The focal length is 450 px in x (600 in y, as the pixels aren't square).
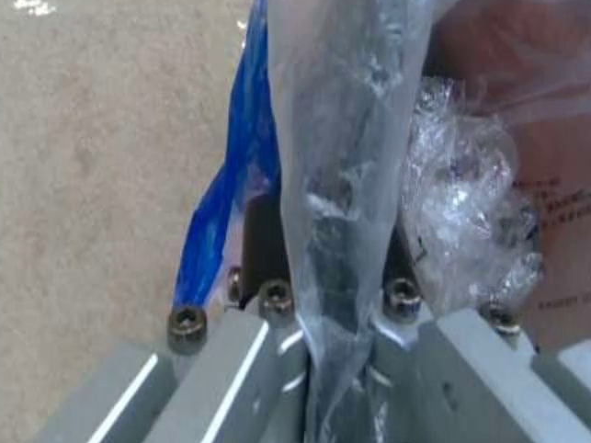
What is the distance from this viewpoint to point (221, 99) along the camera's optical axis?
1.424ft

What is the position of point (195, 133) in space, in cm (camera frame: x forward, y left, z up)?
(42.8, 9.8, 6.5)

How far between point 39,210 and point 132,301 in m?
0.10

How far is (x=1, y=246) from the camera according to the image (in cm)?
38.0

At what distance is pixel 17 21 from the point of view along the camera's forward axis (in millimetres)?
382

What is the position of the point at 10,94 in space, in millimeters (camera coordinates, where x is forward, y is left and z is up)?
(382, 258, 86)

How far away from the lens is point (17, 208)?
0.38 metres

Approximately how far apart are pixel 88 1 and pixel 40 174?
0.13m

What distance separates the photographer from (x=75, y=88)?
398 mm

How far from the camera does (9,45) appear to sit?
38.1 cm

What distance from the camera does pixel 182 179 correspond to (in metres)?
0.43

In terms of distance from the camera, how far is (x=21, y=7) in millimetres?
383

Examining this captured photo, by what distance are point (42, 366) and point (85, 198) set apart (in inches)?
4.64

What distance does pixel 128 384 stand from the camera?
0.246 feet

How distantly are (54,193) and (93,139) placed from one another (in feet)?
0.17

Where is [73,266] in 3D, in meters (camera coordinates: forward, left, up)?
(0.398, 0.204, -0.030)

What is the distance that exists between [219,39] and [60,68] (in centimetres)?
15.0

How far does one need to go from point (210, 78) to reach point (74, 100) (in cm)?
12.8
